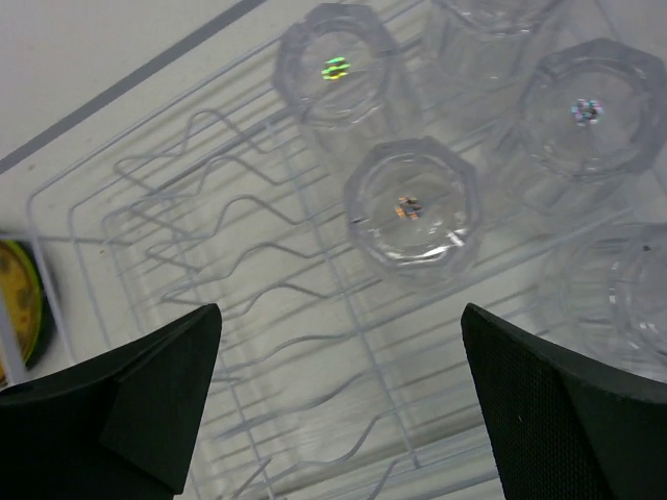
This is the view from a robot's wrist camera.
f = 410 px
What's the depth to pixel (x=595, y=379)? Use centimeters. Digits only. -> 7.9
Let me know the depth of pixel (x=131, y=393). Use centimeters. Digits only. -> 8.8
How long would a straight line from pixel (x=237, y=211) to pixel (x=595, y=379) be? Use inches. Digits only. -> 11.8
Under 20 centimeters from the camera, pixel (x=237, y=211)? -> No.
